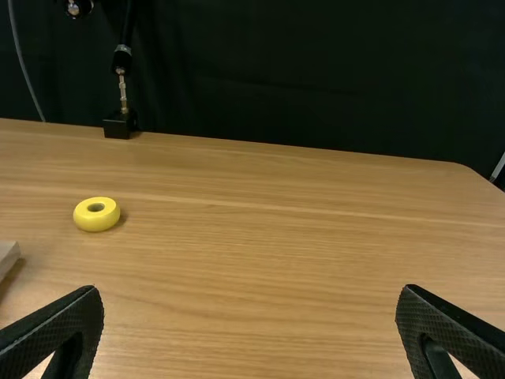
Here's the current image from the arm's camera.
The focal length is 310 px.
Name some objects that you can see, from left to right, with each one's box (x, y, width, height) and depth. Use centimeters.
- black clamp mount: [63, 0, 75, 139]; 55.9 cm
- yellow tape roll: [73, 197, 47, 35]; 33.8 cm

